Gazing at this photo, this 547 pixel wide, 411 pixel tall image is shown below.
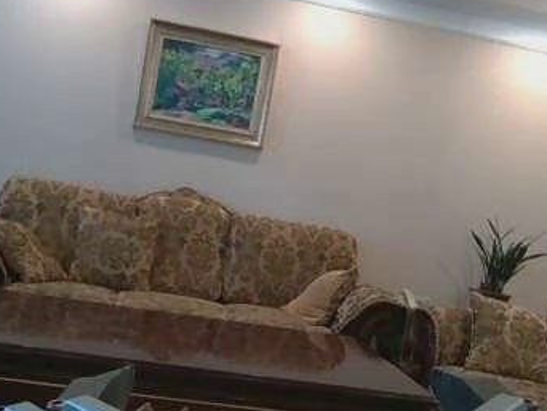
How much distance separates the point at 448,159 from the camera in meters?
4.13

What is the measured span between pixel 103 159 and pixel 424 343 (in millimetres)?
2144

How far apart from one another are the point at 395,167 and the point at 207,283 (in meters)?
1.46

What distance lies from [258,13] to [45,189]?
1674 mm

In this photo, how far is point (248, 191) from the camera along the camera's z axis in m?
3.92

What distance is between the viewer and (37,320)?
6.591 feet

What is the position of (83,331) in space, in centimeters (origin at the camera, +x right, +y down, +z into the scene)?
(-60.6, 40.4, 196.4)

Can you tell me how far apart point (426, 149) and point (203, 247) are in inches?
62.96

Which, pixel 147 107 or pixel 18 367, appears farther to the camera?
pixel 147 107

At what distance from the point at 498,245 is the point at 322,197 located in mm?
1135

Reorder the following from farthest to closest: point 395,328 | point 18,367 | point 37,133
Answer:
1. point 37,133
2. point 395,328
3. point 18,367

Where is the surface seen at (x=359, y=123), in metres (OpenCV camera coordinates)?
(0.539, -0.515, 4.037)

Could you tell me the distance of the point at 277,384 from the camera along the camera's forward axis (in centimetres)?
179.3

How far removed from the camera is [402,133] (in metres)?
4.08

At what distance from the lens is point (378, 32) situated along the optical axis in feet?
13.32

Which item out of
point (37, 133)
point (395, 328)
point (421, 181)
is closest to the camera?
point (395, 328)

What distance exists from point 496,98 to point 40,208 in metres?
2.94

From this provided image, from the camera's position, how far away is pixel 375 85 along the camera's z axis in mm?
4055

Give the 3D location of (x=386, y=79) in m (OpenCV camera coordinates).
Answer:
(0.715, -0.803, 4.067)

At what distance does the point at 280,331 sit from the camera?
2549 mm

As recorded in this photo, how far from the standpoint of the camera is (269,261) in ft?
11.77

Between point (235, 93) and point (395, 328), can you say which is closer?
point (395, 328)

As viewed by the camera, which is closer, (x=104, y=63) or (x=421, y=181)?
(x=104, y=63)
